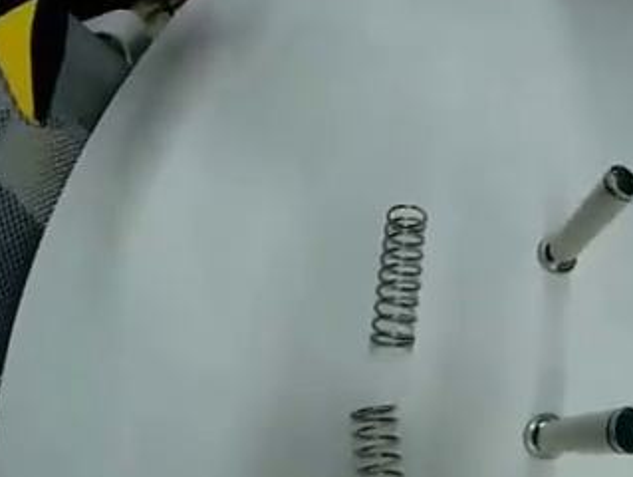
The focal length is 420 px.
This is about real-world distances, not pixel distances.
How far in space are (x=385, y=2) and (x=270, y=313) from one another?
0.216 metres

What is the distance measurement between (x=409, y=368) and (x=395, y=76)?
150 millimetres

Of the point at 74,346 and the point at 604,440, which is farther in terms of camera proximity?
the point at 74,346

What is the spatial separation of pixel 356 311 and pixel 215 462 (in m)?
0.076

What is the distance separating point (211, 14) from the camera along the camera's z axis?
0.268 meters

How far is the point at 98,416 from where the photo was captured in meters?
0.147

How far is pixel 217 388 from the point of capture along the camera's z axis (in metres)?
0.145

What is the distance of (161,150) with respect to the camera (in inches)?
8.11

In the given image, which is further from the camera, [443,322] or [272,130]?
[272,130]

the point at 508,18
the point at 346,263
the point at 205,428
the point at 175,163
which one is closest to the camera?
the point at 205,428

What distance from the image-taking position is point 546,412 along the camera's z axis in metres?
0.124

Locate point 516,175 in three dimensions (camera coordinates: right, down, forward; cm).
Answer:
(8.7, -3.2, 17.2)

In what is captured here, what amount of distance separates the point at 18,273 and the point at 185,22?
0.655ft

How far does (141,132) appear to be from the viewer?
0.216 m

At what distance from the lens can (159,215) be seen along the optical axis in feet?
0.611

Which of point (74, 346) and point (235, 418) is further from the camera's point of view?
point (74, 346)

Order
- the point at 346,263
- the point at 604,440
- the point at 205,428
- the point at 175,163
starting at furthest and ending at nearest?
the point at 175,163 → the point at 346,263 → the point at 205,428 → the point at 604,440

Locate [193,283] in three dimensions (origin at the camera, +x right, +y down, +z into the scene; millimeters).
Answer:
(-50, 16, 167)

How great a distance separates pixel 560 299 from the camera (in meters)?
0.143

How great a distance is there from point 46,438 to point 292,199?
153 millimetres

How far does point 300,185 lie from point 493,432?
0.125 metres

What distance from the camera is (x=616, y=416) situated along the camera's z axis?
0.073 metres

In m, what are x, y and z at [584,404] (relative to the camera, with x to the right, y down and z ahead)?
(0.099, 0.057, 0.123)
